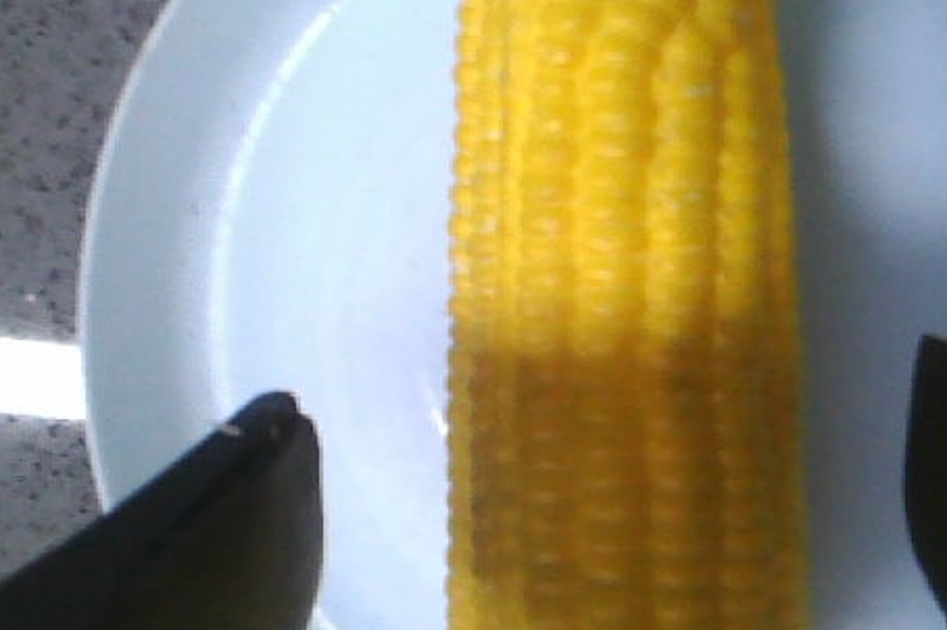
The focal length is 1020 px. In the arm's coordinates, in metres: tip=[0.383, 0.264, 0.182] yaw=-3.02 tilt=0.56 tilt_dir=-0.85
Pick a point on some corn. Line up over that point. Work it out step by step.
Corn: pixel (628, 503)
Where the gripper would land: (650, 448)
Offset right in the image ≈ -0.003 m
Offset up in the image ≈ -0.007 m
Image right, in the arm's axes = (cos(yaw), sin(yaw)) = (cos(-3.02), sin(-3.02)) = (-0.993, -0.121)
Image up, in the arm's axes = (-sin(yaw), cos(yaw)) = (0.121, -0.993)
Move = offset right * image right + offset up * image up = -0.003 * (-0.993, -0.121) + (-0.007) * (0.121, -0.993) = (0.002, 0.007) m
Target = tip + move = (0.383, 0.264) + (0.002, 0.007) = (0.385, 0.271) m
Length of the move = sqrt(0.002^2 + 0.007^2) = 0.007 m
Lined up to begin with (within 0.02 m)? 0.007 < 0.02, so yes
